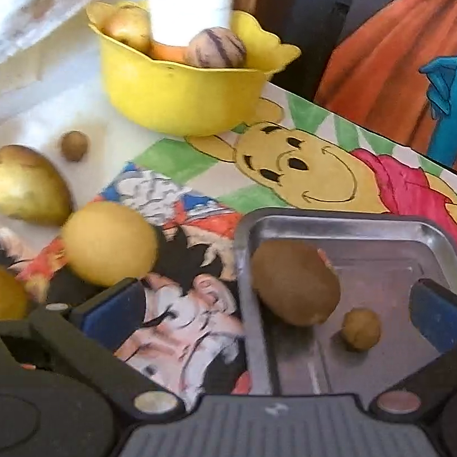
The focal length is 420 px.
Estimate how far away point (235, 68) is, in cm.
33.1
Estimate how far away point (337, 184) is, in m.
0.440
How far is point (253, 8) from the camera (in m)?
0.512
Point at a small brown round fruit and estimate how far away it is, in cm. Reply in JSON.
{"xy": [362, 328], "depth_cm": 26.1}
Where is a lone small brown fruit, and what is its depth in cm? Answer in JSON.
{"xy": [74, 146], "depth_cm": 32.9}
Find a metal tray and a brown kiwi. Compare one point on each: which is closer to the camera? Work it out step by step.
Metal tray: pixel (391, 275), depth ≈ 33.3 cm
Brown kiwi: pixel (295, 281), depth ≈ 25.6 cm
Compare the depths: 25.6 < 33.3
Closer: brown kiwi
